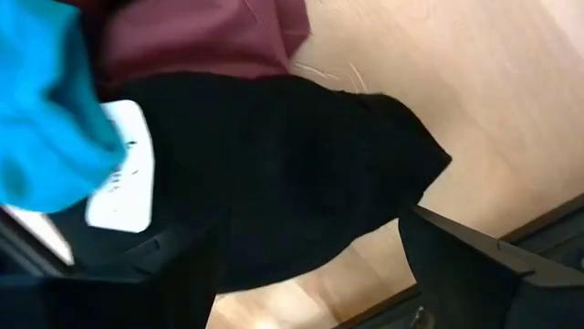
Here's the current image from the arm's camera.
With depth held fixed, what translation aligns the gripper with the black garment located at (293, 155) in centimeters? Use signs: + is right and up.
-1.0, +1.3
The gripper needs to line up with the white tag located at (129, 202); what side-to-side move does that take in centimeters? Positive means right.
-7.8
Distance the end effector must still advance to draw even with the black garment located at (293, 155) in centimeters?
3.1
